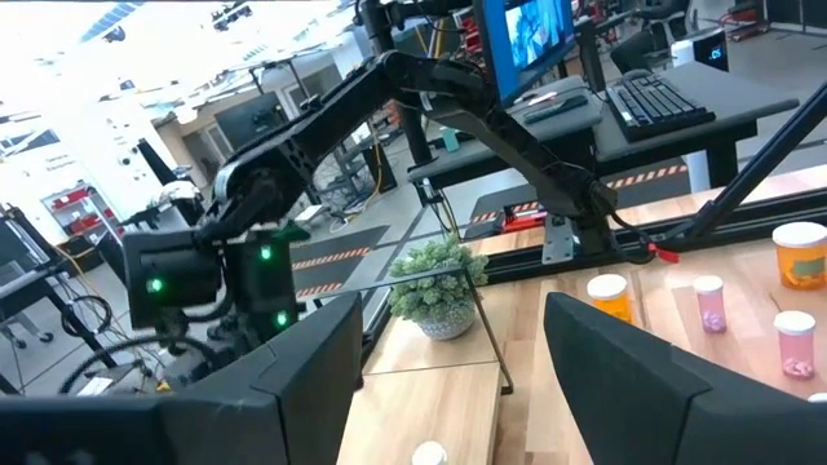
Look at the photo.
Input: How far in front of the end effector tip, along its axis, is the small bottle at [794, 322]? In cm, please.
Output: 22.4
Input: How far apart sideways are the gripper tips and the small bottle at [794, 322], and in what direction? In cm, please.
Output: 32.3 right
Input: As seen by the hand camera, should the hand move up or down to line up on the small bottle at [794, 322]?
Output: down
